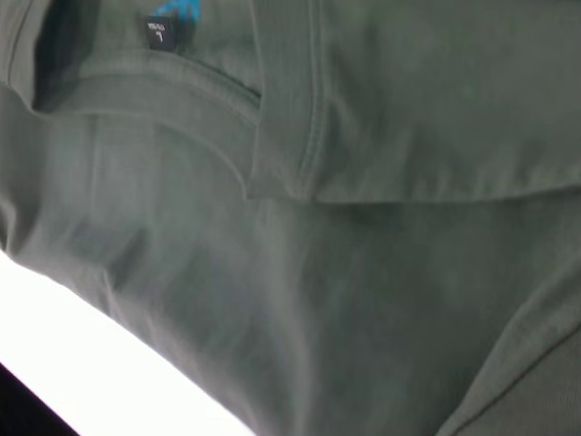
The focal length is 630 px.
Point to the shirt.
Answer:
(358,276)

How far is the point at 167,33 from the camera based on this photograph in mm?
285

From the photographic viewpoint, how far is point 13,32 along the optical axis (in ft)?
1.141

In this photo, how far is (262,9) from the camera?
0.830 feet

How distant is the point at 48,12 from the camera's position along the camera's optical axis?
0.332 meters

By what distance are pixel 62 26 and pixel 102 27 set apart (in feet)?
0.104

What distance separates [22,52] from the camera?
0.344 meters

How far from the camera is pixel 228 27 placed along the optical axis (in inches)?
10.73

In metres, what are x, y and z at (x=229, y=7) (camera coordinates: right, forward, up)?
(-0.026, 0.271, 0.089)

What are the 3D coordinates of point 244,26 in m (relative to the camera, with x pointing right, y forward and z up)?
(-0.019, 0.268, 0.080)

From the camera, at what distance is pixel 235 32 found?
27.1 cm

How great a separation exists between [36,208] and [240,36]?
16.3 centimetres

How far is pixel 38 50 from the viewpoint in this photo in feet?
1.121
